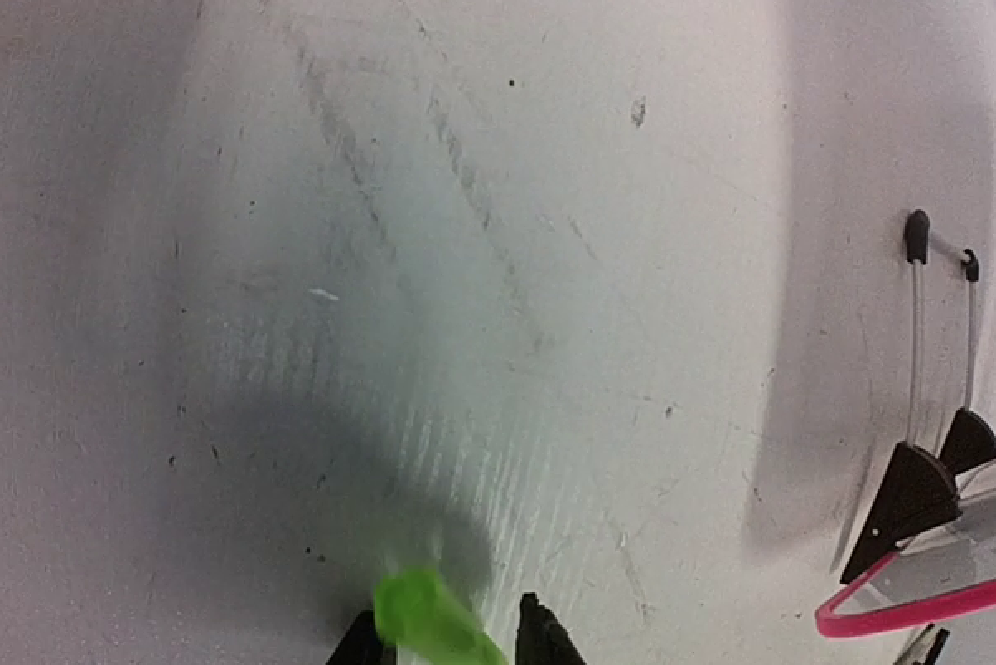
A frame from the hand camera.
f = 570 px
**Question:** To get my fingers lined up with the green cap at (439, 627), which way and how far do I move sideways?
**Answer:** 0.4 centimetres to the left.

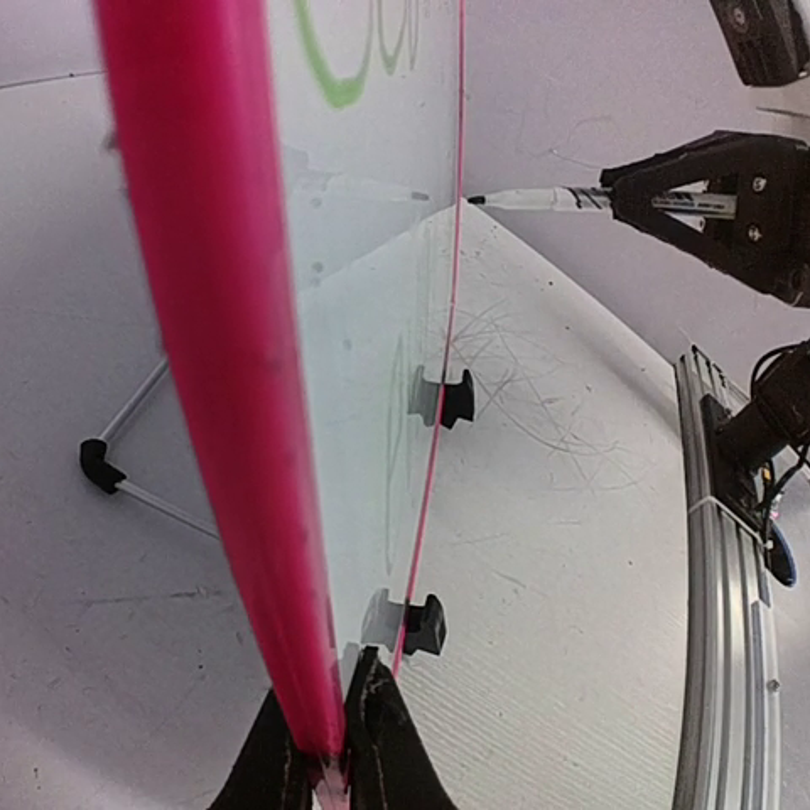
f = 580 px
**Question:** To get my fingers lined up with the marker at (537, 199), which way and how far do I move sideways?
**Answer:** 8.1 centimetres to the right.

